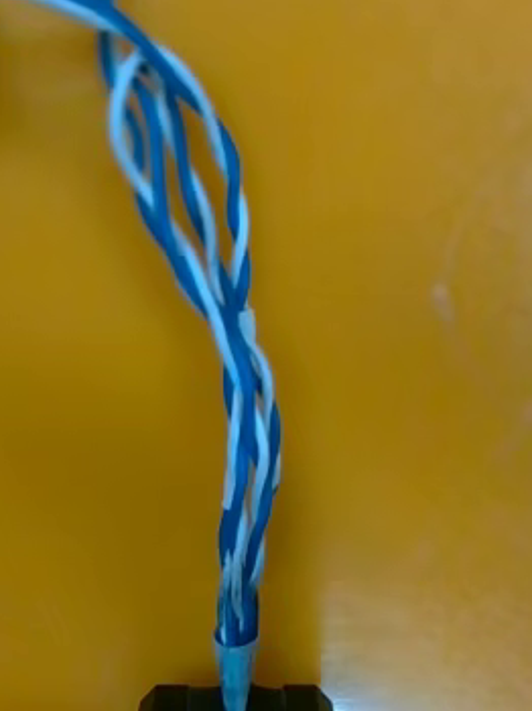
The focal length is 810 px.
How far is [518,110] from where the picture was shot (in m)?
0.083

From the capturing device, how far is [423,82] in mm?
82

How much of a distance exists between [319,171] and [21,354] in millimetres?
39

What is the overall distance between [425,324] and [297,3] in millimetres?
37

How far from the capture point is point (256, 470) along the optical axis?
0.314ft

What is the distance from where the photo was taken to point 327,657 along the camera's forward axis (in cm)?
10.5

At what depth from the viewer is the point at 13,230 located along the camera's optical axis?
85mm

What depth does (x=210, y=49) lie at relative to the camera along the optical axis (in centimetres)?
8.0

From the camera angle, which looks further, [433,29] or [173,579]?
[173,579]

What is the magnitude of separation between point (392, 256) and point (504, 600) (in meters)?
0.047

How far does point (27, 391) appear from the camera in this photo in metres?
0.092

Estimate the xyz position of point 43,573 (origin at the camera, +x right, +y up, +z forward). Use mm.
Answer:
(-28, -27, 100)

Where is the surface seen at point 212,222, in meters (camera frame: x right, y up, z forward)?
(-0.006, 0.014, 0.086)

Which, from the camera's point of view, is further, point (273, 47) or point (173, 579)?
point (173, 579)

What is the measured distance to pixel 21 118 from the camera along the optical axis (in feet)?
0.268

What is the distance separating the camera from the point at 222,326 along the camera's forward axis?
8.9cm

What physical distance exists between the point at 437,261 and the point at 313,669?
56mm

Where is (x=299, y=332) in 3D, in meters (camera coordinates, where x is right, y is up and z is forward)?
(0.004, 0.003, 0.090)

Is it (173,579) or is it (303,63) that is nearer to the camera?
(303,63)

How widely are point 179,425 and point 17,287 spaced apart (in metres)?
0.024

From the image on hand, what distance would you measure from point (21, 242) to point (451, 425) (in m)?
0.053
